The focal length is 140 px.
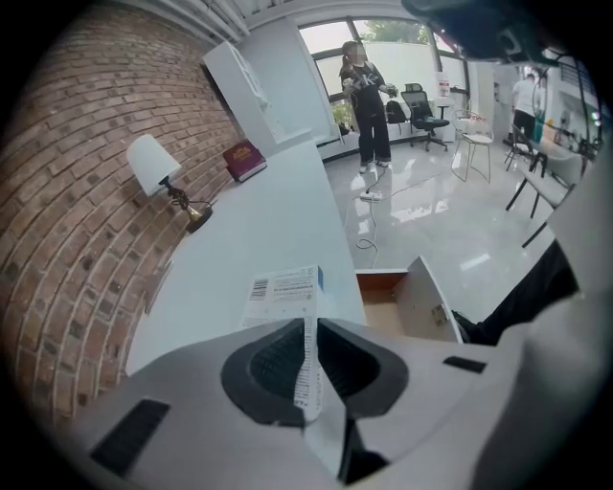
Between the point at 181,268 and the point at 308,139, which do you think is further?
the point at 308,139

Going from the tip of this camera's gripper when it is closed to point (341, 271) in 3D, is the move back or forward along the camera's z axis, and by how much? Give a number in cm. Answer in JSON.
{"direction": "forward", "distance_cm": 5.4}

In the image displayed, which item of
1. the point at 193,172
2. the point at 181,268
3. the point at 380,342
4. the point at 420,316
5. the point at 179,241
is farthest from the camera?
the point at 193,172

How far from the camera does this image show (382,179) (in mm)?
1559

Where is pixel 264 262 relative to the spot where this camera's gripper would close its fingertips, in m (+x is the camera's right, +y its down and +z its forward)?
(-0.077, -0.026, 0.108)

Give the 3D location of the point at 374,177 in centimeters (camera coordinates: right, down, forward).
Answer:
(83.6, -86.7, 163.7)

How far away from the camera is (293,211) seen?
286mm

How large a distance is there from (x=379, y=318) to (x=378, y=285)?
0.092 m

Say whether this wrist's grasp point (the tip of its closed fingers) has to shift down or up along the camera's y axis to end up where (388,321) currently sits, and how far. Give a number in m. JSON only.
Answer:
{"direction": "down", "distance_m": 0.156}

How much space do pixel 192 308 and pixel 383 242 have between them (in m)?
1.141

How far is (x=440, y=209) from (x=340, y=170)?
5.021 feet

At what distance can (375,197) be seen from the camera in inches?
54.53

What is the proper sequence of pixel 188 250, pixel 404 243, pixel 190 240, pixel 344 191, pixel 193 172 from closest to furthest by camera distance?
1. pixel 188 250
2. pixel 190 240
3. pixel 193 172
4. pixel 404 243
5. pixel 344 191

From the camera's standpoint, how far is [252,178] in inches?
24.32

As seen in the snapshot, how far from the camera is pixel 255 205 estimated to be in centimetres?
38.3

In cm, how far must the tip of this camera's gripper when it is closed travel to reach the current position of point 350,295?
4.8

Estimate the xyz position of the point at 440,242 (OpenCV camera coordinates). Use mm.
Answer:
(953, -21, 834)

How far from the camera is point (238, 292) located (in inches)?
7.73

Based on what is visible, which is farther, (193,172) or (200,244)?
(193,172)

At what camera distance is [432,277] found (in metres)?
0.265

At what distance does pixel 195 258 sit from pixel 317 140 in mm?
1511

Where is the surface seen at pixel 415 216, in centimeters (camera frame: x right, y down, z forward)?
(90.8, -24.7, 105.8)

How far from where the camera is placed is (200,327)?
175 millimetres

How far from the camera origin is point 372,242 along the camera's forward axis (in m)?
1.064

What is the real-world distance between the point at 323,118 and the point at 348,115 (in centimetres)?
61.1

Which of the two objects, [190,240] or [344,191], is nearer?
[190,240]

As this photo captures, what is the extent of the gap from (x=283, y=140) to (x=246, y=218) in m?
1.329
